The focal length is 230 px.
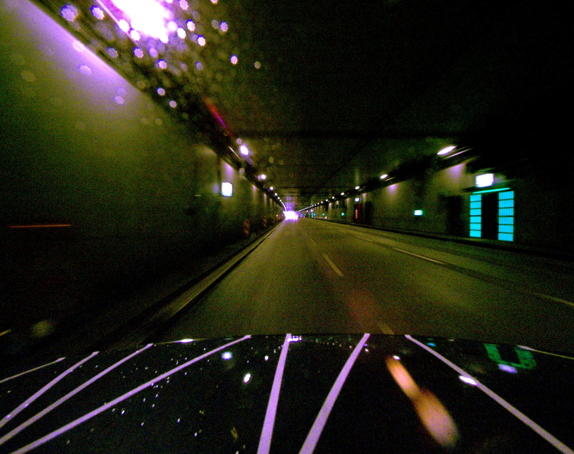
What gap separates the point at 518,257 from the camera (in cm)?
751

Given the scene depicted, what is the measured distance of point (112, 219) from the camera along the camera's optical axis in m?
4.29

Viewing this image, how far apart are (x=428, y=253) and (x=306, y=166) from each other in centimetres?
1055

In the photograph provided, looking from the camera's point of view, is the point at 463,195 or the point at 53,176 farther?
the point at 463,195

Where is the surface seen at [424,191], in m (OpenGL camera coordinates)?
(9.56, 2.46, -15.95)

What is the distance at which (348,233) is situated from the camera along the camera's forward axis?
1771 centimetres

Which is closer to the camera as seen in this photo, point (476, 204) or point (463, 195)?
point (476, 204)

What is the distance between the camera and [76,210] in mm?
3585

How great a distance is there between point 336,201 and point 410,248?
38016mm

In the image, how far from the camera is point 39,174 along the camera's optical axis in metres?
3.02

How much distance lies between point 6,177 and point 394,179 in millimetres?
22142

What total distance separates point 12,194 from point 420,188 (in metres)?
18.9

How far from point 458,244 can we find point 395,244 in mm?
2620

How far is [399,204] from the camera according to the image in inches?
775

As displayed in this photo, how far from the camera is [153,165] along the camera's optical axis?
5.53 m

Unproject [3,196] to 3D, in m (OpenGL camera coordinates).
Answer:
(-3.26, 0.35, -2.68)

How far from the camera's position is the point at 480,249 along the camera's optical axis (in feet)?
29.5

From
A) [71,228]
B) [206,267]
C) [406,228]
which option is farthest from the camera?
[406,228]

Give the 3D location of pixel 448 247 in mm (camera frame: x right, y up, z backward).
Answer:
(6891, -859, -9869)

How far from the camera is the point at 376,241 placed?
12705 millimetres

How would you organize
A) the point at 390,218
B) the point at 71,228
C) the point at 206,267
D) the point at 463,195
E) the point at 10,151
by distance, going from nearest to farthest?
the point at 10,151
the point at 71,228
the point at 206,267
the point at 463,195
the point at 390,218

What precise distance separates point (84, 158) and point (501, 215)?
15.0 metres

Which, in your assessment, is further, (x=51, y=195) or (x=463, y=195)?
(x=463, y=195)
